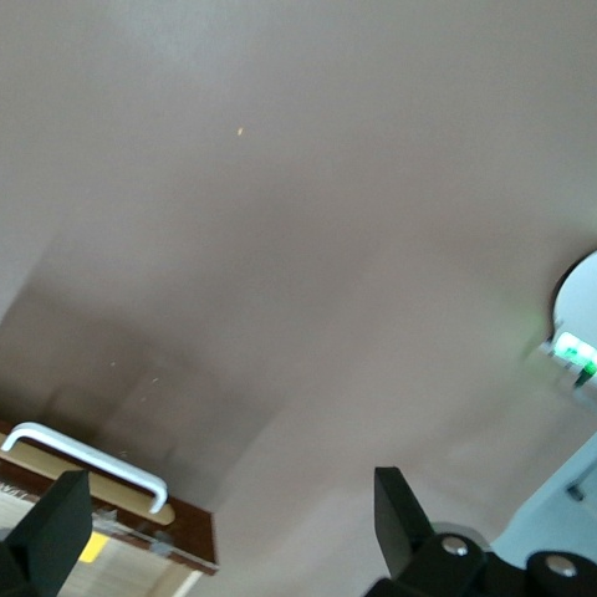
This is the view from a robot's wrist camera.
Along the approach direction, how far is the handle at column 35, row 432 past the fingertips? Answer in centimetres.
27.2 centimetres.
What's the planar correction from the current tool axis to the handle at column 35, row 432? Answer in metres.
Go 0.199 metres to the left and 0.094 metres down.
